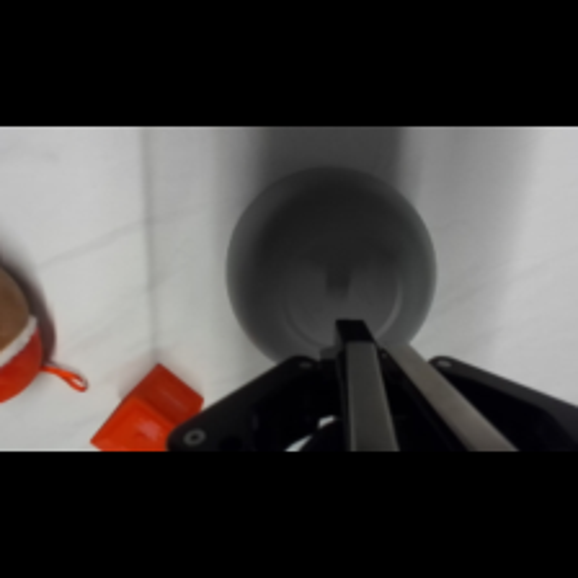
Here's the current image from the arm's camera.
The red block near (145, 414) sits 9.7 in from the camera.
The surface at (313, 261) has a depth from the camera of 8.3 in.
In camera coordinates, the grey bowl near (331, 264) has a depth of 8.3 in.
The depth of the surface at (452, 264) is 11.0 in.
The nearer to the camera, of the surface at (385, 316) and the surface at (228, 388), is the surface at (385, 316).
